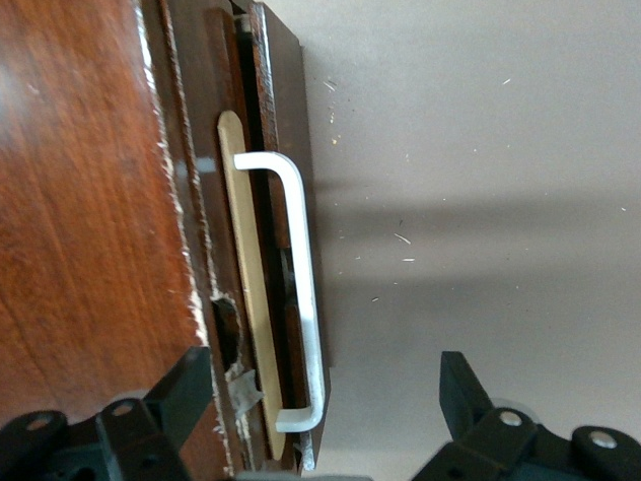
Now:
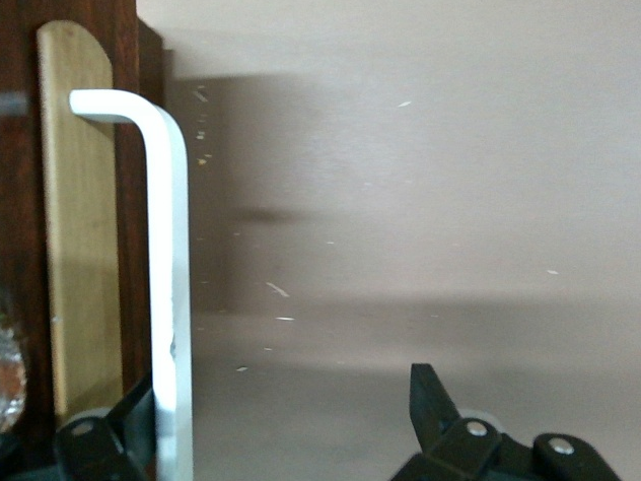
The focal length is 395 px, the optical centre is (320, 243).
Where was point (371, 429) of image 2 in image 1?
[477, 333]
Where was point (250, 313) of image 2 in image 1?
[380, 257]
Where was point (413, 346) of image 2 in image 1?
[509, 271]
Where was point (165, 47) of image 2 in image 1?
[299, 44]
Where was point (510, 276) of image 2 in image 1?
[588, 213]
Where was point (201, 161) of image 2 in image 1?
[334, 141]
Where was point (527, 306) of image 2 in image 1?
[601, 235]
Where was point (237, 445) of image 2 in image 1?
[374, 354]
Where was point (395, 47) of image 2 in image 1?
[498, 31]
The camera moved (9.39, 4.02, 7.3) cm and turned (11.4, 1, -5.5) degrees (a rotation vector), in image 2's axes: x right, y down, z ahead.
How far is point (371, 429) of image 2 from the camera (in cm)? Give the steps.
Same point in image 1: (477, 333)
Lens distortion: small
With the camera's turn undone = (477, 333) rotated by (-11.4, -1, 5.5) degrees = (466, 436)
Shift in x = 466 - 371 = 95 px
Pixels from centre = 466 - 320 = 146 px
Depth = (focal length * move right - pixels from centre * move ahead) / shift = (395 * 9.39 - 146 * 7.3) / 95 = (3709.05 - 1065.8) / 95 = 2643.25 / 95 = 27.8 cm
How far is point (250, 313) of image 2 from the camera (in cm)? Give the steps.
Same point in image 1: (380, 257)
Lens distortion: small
With the camera's turn undone = (380, 257) rotated by (-11.4, -1, 5.5) degrees = (369, 343)
Shift in x = 369 - 250 = 119 px
Pixels from centre = 369 - 320 = 49 px
Depth = (focal length * move right - pixels from centre * move ahead) / shift = (395 * 9.39 - 49 * 7.3) / 119 = (3709.05 - 357.7) / 119 = 3351.35 / 119 = 28.2 cm
